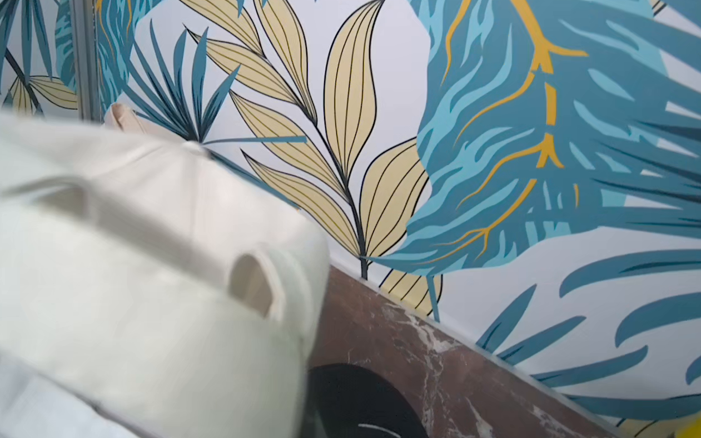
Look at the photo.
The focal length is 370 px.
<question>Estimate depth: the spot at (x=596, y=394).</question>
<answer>530 mm</answer>
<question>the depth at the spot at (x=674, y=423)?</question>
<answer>509 mm</answer>
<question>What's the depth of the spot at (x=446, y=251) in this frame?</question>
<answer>537 mm</answer>
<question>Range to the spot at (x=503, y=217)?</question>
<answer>496 mm</answer>
